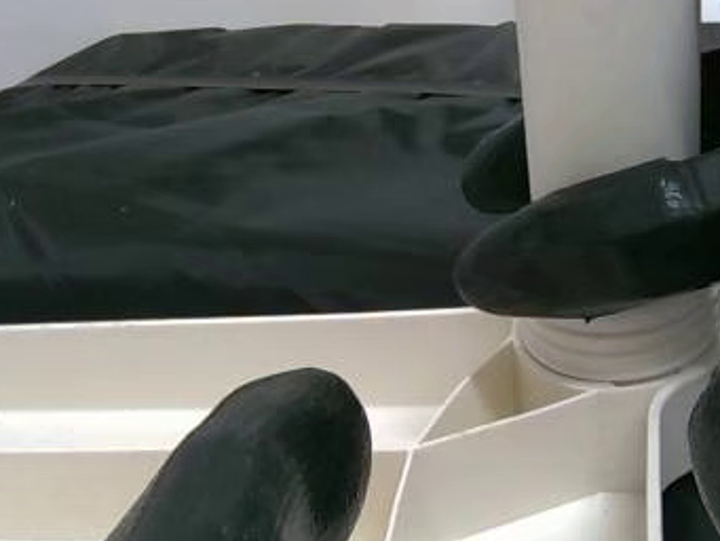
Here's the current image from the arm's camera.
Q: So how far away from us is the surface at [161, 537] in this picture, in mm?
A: around 64 mm
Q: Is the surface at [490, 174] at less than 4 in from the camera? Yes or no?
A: no
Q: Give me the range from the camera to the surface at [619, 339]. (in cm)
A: around 17.5 cm
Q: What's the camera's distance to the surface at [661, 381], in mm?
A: around 177 mm
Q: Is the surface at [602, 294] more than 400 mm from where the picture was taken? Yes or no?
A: no
